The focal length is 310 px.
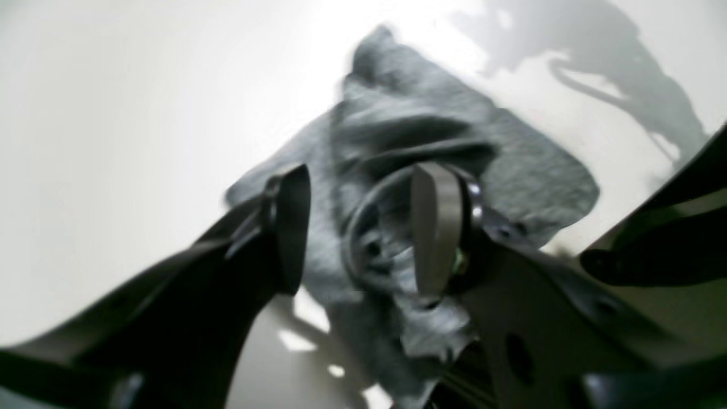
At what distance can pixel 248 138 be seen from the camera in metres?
0.23

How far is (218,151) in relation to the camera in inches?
8.98

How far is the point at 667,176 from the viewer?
0.26m

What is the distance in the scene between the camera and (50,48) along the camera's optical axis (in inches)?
9.51

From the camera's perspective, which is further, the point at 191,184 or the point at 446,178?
the point at 191,184

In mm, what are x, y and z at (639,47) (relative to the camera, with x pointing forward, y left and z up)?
(304, -270, 161)

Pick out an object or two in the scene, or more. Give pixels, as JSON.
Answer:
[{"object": "shirt", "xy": [528, 171]}]

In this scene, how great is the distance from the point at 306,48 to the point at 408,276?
20.7cm

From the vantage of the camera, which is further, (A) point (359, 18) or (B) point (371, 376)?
(A) point (359, 18)

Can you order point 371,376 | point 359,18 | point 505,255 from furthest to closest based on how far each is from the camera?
1. point 359,18
2. point 371,376
3. point 505,255

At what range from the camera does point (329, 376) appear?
188mm

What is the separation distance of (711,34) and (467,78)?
29.8cm

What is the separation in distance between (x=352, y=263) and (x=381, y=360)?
0.06 metres

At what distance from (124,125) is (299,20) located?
16.6 cm

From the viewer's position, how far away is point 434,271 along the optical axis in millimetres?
90

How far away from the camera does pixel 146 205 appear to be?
211mm

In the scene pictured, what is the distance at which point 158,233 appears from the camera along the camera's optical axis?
20.6 cm

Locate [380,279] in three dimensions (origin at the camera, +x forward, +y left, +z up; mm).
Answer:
(195, -7, -45)
